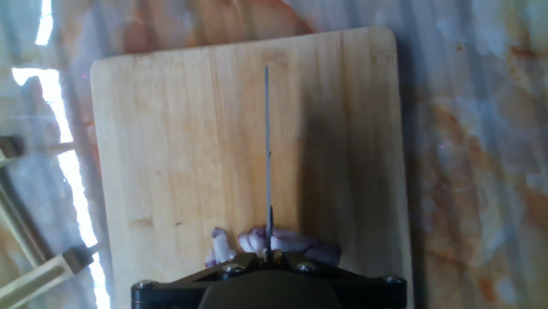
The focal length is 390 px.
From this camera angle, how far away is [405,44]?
0.295 meters

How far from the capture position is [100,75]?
0.301 m

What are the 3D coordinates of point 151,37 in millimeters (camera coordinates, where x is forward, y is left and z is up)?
(315, 102, 92)

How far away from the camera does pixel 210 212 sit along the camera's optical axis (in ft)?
0.991

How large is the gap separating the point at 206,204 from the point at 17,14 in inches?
8.95

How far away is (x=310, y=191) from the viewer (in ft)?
0.963

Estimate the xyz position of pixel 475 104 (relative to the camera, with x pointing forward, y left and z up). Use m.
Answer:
(0.293, -0.150, 0.035)

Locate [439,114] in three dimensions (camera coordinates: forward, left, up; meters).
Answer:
(0.296, -0.124, 0.028)

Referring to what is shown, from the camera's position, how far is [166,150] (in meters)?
0.301

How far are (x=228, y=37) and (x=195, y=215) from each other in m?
0.143

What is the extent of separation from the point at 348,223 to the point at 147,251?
160 mm

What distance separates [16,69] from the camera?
32.9 centimetres

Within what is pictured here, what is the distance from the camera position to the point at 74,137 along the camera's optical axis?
328mm

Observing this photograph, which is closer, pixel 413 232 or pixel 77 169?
pixel 413 232

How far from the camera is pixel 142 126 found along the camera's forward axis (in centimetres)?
30.2

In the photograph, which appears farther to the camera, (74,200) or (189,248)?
(74,200)

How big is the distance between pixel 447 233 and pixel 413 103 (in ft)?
0.342

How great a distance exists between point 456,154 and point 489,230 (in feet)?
0.210

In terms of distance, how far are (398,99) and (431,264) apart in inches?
5.25

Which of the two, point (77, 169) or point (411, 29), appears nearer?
point (411, 29)

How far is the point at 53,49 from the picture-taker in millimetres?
324
